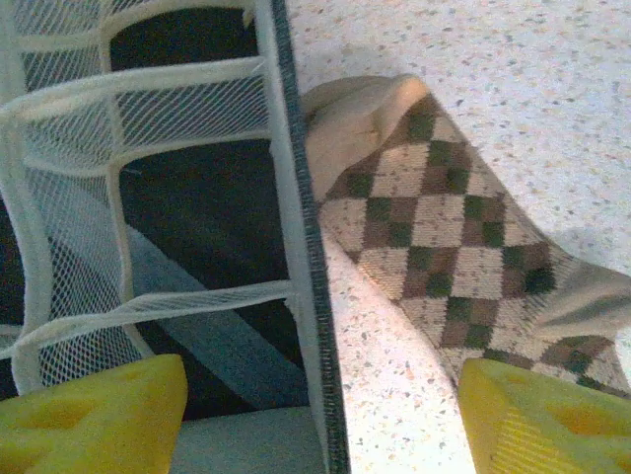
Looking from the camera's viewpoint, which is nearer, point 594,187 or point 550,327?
point 550,327

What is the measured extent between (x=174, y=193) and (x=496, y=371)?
0.532 feet

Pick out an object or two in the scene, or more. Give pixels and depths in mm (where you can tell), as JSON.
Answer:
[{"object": "mesh organizer", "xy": [149, 118]}, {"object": "argyle sock", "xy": [434, 238], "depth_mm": 185}]

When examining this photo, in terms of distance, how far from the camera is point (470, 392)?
86 mm

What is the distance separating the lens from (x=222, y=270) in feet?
0.618

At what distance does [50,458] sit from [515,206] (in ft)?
0.658

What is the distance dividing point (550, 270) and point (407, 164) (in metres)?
0.085

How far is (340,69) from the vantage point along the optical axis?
199mm

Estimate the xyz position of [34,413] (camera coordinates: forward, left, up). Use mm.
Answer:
(66, 49, -31)

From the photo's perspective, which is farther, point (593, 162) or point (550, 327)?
point (593, 162)

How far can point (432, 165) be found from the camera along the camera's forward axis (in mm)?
186

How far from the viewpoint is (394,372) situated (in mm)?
189

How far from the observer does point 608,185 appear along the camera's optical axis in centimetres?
19.9

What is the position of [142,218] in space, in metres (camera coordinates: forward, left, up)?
(0.188, 0.085, 0.009)

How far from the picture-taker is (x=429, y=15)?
0.203m

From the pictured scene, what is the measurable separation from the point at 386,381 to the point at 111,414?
5.78 inches

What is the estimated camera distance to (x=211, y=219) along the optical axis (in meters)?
0.190
